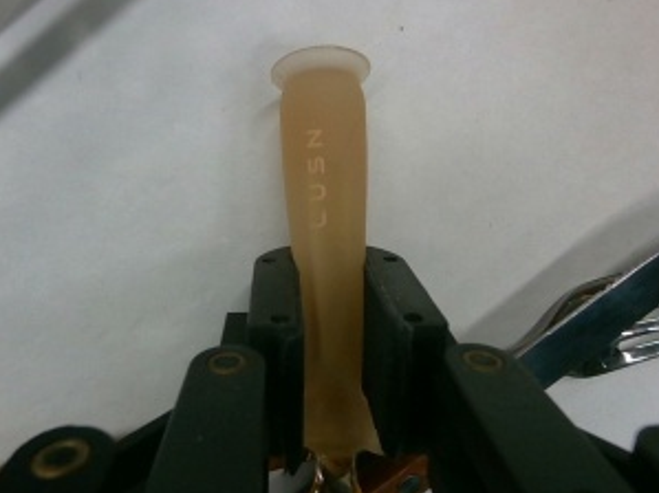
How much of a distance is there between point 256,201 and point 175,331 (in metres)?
0.035

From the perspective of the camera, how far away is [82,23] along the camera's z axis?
0.333 feet

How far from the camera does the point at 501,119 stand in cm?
12.4

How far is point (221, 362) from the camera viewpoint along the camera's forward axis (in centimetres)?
6.5

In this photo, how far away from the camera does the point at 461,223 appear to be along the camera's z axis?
0.397ft

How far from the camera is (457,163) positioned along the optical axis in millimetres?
121

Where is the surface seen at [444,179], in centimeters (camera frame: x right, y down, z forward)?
(2.8, -1.6, 12.0)

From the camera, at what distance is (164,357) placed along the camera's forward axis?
0.105m

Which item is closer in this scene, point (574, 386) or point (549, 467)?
point (549, 467)

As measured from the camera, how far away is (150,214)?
0.342ft

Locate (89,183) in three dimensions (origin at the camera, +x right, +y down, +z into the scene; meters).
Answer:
(-0.053, -0.014, 0.101)

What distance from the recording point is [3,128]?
0.097 meters

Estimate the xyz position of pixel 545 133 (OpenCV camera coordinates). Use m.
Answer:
(0.054, -0.029, 0.127)

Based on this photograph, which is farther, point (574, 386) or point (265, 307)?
point (574, 386)

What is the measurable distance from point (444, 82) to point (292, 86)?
0.048 metres

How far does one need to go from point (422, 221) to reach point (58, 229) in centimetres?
8.4

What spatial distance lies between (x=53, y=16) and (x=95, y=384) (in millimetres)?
82

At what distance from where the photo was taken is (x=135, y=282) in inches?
4.07

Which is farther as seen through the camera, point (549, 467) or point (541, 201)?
point (541, 201)

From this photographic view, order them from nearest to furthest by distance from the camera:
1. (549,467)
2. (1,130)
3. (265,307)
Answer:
(549,467), (265,307), (1,130)

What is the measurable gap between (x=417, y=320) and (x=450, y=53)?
0.078m

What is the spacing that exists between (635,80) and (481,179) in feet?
0.168

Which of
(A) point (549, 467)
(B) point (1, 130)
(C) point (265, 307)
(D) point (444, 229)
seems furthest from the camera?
(D) point (444, 229)
